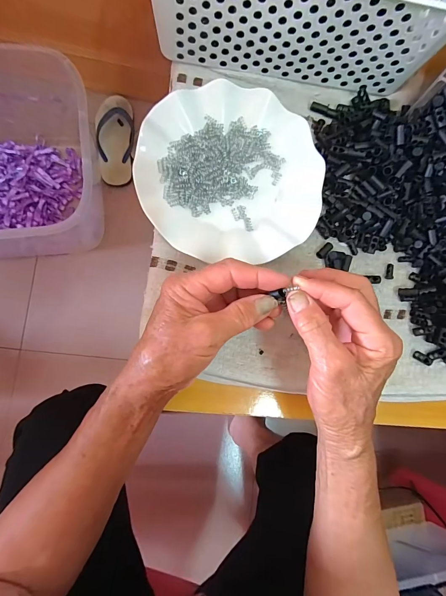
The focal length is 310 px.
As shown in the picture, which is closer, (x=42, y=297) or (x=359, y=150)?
(x=359, y=150)

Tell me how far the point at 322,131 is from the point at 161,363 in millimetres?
298

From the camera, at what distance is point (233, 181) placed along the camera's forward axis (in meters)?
0.317

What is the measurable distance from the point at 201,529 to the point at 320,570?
0.572 meters

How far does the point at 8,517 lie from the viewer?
0.253m

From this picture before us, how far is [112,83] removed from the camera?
76.9cm

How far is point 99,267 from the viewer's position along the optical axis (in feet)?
2.615

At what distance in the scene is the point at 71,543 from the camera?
25.3 centimetres

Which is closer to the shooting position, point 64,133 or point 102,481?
point 102,481

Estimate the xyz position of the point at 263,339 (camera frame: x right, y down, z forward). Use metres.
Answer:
(0.040, 0.042, 0.314)

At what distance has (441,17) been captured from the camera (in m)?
0.264

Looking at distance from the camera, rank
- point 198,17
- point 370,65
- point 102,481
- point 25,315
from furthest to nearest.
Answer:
point 25,315, point 370,65, point 198,17, point 102,481

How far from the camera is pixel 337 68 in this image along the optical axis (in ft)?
1.067

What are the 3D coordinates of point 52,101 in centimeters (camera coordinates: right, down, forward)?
(-43.1, -49.5, 78.9)

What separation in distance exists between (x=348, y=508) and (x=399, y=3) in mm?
413

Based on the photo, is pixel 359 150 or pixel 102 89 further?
pixel 102 89

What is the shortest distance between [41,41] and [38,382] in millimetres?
760

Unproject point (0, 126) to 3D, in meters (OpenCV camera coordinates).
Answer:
(-0.561, -0.431, 0.786)

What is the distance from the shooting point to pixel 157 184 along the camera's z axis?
302mm

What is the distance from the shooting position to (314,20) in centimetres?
27.4

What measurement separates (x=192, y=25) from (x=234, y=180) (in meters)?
0.139

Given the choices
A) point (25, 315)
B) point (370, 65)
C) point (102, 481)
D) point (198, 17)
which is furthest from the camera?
point (25, 315)

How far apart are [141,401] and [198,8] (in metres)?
0.331
